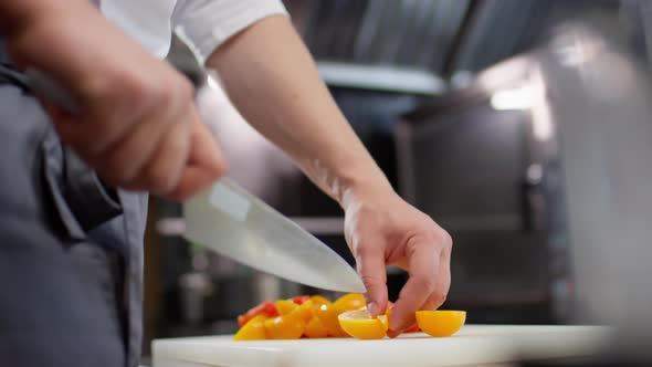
Operator: camera to the yellow tomato @ (440, 322) distance pls
In centimeters, please.
Robot: 82.7cm.
Operator: Find the depth of the spot at (10, 262). In centimeters, please.
Robot: 60.1cm.
Operator: Checking: how far is the spot at (60, 180) from my camera right now, in centimeters?
Robot: 64.3cm.
Operator: Looking at this photo, what's the depth of the knife, in centimeters?
Robot: 70.2cm.
Operator: Tell me how far it is between the spot at (223, 58) and the knife @ (241, 212). In centimeters, please.
Robot: 17.4cm.
